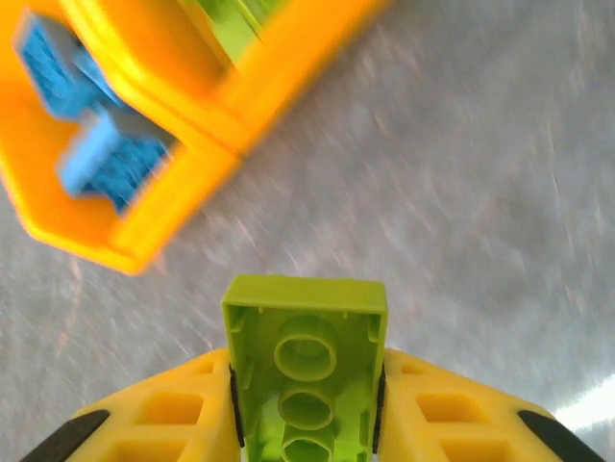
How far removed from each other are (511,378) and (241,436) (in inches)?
6.22

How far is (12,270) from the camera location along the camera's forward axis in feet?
1.293

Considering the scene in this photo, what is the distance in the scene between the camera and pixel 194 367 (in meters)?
0.080

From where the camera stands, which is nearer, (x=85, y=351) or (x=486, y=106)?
(x=486, y=106)

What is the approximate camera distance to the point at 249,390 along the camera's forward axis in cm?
7.0

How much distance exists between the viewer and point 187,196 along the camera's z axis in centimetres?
22.0

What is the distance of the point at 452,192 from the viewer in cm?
18.2

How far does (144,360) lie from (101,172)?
15.6cm

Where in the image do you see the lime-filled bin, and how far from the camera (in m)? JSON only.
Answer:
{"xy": [279, 77], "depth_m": 0.181}

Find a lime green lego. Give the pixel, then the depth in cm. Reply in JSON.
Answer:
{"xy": [306, 362], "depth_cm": 8.3}

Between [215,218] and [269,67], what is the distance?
0.372 ft

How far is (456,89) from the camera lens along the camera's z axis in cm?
17.8

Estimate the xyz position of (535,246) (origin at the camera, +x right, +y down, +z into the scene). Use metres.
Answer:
(0.100, 0.009, 0.167)

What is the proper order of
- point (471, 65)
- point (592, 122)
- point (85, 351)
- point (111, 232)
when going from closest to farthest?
point (592, 122) → point (471, 65) → point (111, 232) → point (85, 351)

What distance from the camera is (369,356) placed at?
82 millimetres

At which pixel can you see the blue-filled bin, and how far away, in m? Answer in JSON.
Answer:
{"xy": [58, 231], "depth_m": 0.226}

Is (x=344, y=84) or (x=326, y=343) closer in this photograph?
(x=326, y=343)

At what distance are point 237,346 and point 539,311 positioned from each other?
0.487 ft

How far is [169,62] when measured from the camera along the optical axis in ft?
0.613

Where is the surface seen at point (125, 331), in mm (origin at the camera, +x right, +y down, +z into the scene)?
(-155, 86, 311)
